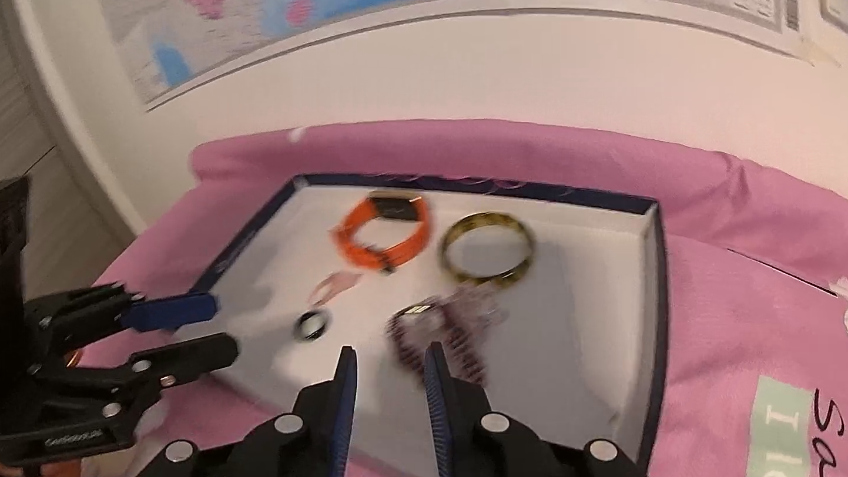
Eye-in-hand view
For my lab report, what is the width of the orange smartwatch? Report lengths in centimeters. 7 centimeters
